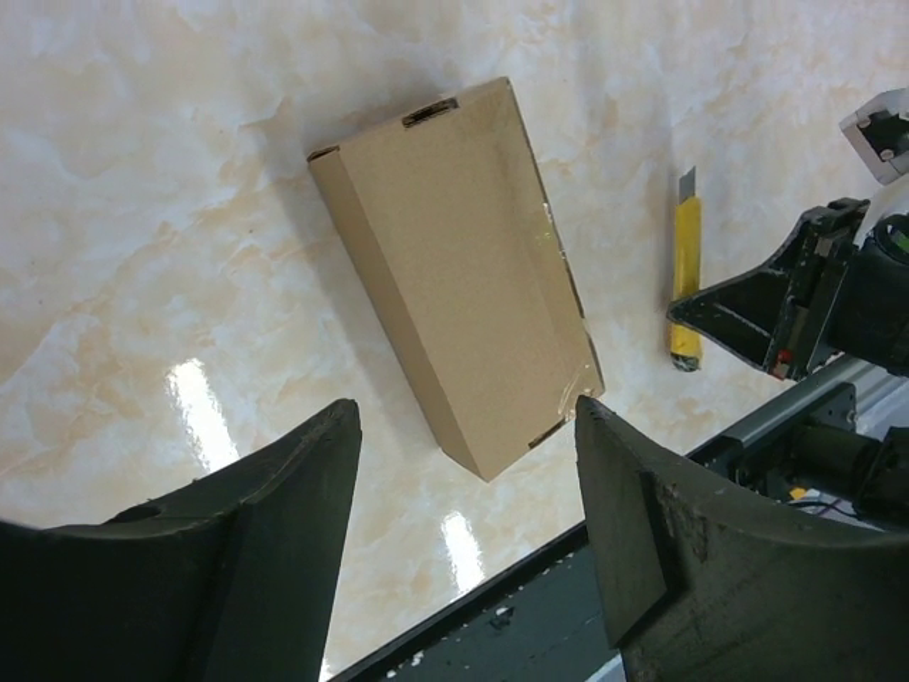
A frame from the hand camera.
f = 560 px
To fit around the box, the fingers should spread 0.100 m.
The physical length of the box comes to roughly 0.179 m.
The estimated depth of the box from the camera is 0.248 m.
